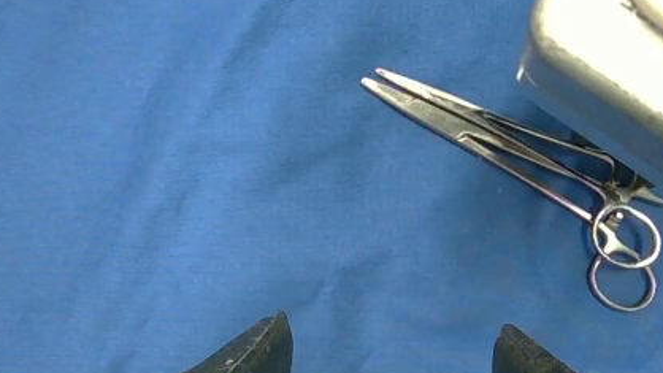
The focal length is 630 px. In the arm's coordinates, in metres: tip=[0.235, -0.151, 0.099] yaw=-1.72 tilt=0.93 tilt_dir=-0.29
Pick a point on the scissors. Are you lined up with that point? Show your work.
Scissors: at (487, 134)
Going straight down, the gripper lands at: (351, 321)
Error right in the image ≈ 0.051 m
Error up in the image ≈ 0.071 m
Image right, in the arm's axes = (cos(yaw), sin(yaw)) = (cos(-1.72), sin(-1.72)) = (-0.149, -0.989)
Image up, in the arm's axes = (-sin(yaw), cos(yaw)) = (0.989, -0.149)
Move = error right × image right + error up × image up = 0.051 × (-0.149, -0.989) + 0.071 × (0.989, -0.149) = (0.063, -0.061) m
Goal = tip + move = (0.235, -0.151) + (0.063, -0.061) = (0.298, -0.212) m
Length of the move = √(0.063² + (-0.061)²) = 0.088 m
Lined up (within 0.02 m)? 0.088 ≥ 0.02, so no
